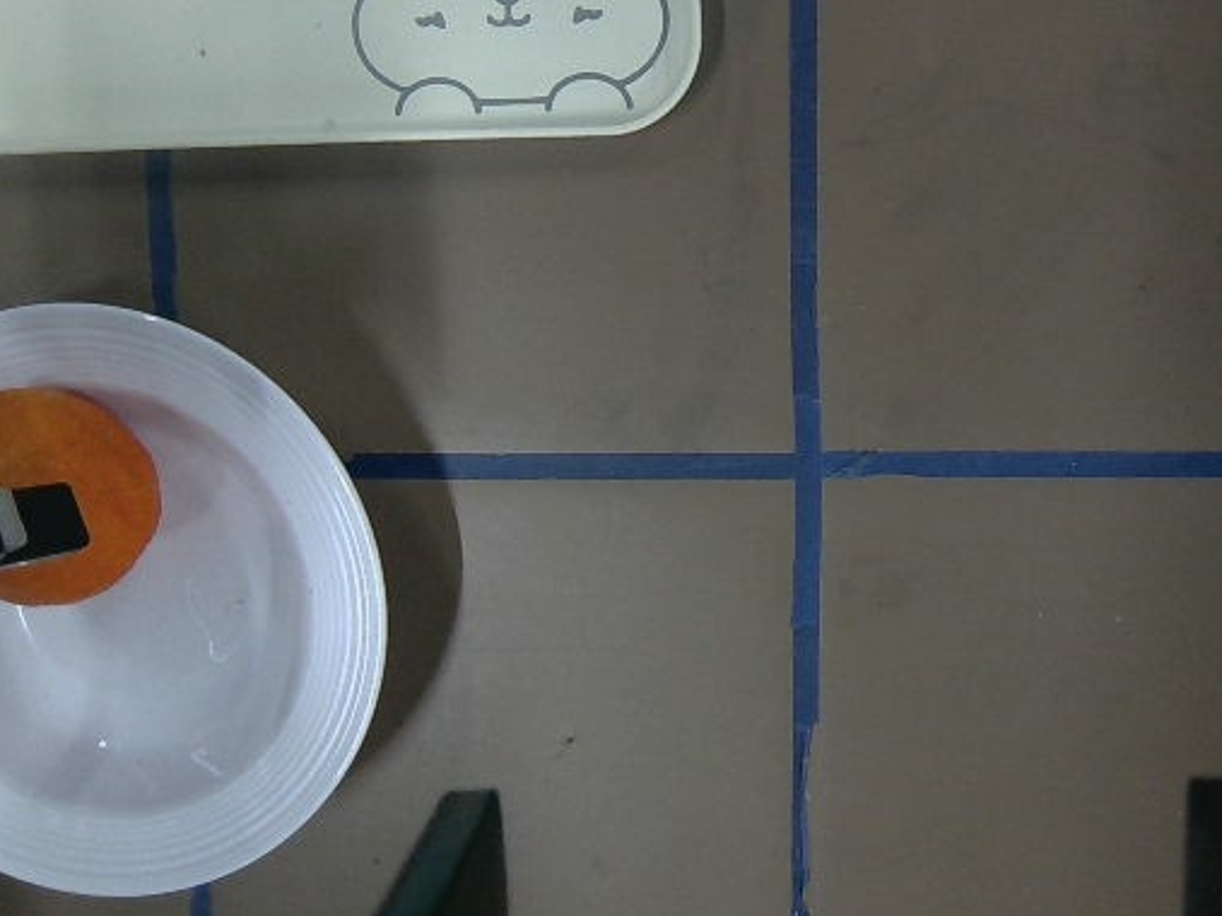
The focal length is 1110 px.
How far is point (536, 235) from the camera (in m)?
0.412
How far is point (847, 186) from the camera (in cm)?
40.6
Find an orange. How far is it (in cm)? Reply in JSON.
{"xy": [39, 435], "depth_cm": 38.6}
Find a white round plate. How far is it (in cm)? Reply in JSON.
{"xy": [167, 719], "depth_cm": 42.8}
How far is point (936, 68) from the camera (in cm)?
40.0
